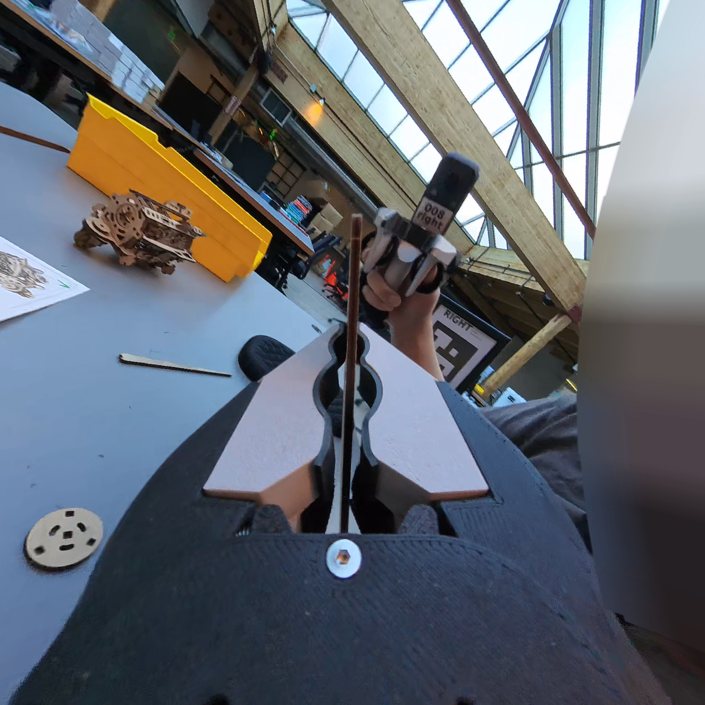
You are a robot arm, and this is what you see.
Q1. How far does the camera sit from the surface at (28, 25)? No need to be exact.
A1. The surface at (28, 25) sits about 160 cm away.

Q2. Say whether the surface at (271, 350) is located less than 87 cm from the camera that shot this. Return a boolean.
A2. True

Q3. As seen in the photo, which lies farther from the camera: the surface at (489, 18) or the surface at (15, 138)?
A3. Looks like the surface at (489, 18).

